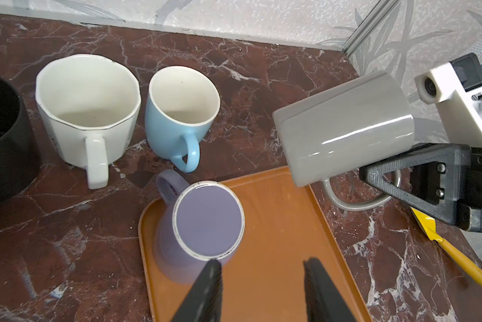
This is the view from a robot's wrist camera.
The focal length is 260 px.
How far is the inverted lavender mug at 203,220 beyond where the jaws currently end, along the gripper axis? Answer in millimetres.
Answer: 127 millimetres.
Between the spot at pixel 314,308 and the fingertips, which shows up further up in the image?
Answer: The fingertips.
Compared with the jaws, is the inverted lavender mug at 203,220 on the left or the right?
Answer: Left.
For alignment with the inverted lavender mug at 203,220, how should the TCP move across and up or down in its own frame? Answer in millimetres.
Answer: 57 millimetres left and 103 millimetres down.
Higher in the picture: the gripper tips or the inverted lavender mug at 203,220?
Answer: The inverted lavender mug at 203,220.
